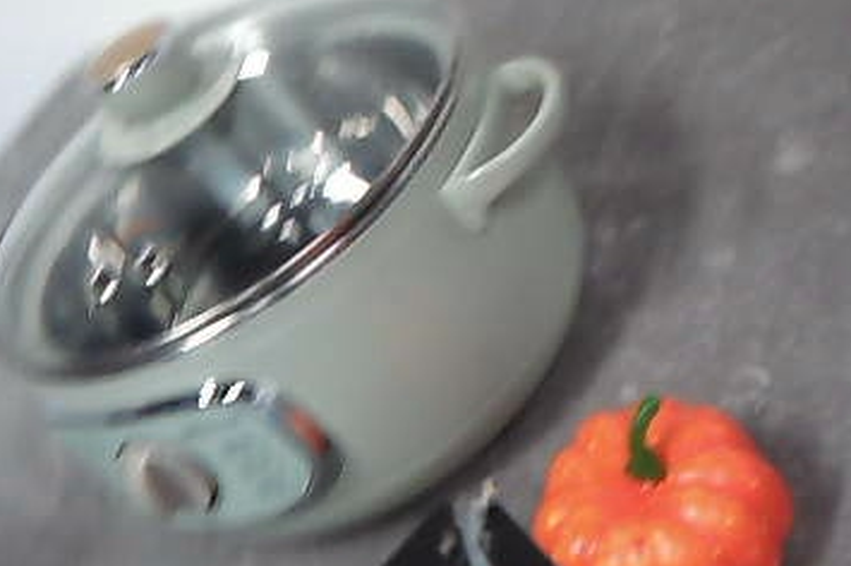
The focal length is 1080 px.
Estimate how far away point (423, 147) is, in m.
0.385
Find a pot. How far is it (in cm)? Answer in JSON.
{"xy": [291, 310], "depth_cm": 37.0}
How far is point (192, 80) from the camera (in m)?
0.418
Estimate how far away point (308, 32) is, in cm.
50.4
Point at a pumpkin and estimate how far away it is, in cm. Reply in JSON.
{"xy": [662, 514], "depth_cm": 33.7}
